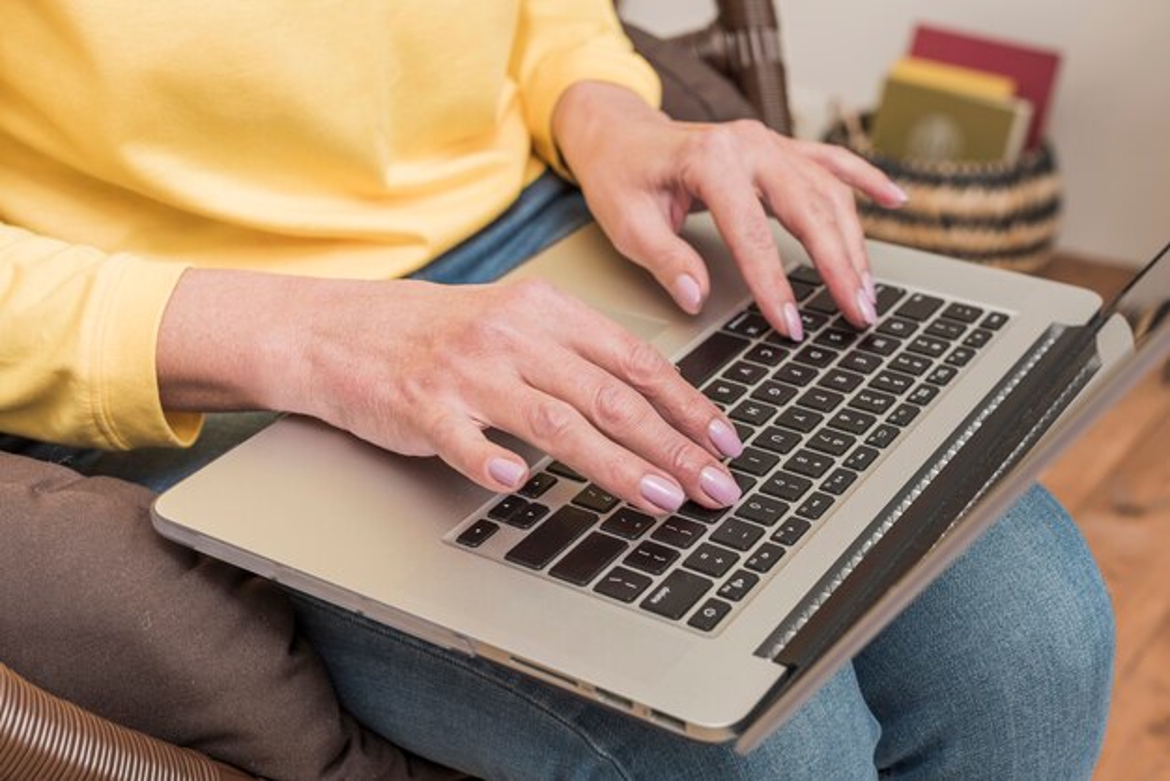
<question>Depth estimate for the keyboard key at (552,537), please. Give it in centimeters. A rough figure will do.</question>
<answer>97 cm</answer>
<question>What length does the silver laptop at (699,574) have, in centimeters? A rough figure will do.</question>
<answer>41 cm</answer>
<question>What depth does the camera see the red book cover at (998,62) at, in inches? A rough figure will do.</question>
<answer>76 in</answer>
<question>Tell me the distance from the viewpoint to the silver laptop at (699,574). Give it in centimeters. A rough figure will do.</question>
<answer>95 cm</answer>
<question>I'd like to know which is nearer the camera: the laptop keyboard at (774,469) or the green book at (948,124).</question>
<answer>the laptop keyboard</answer>
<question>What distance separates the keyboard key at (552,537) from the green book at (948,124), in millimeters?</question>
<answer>1017 mm</answer>
